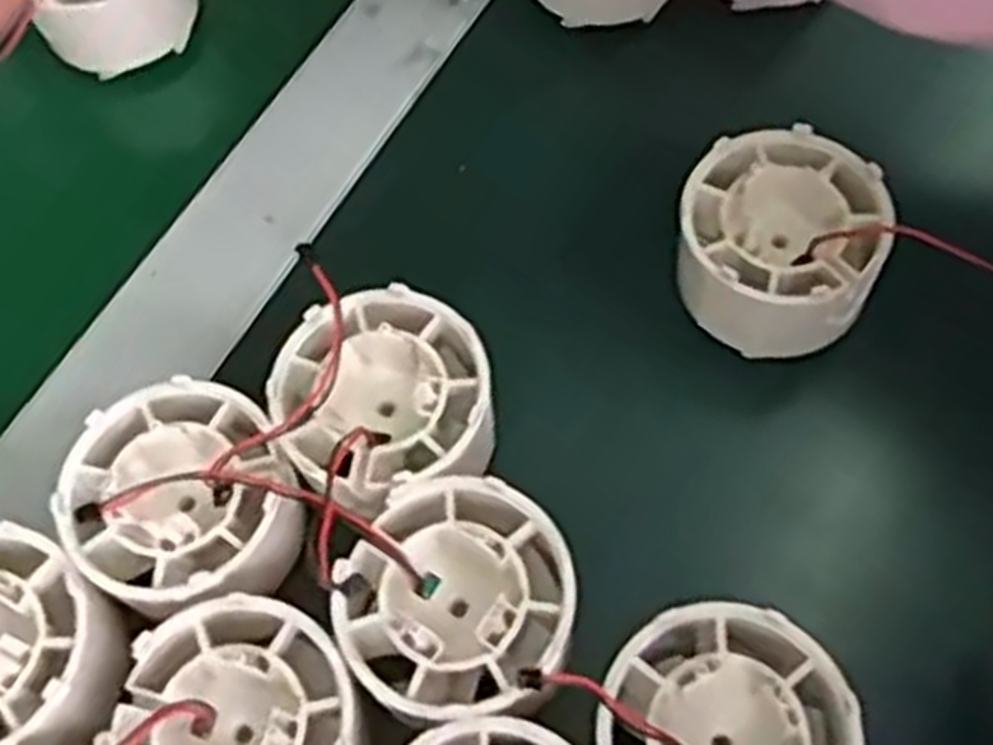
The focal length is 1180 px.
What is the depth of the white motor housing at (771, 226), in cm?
30.7
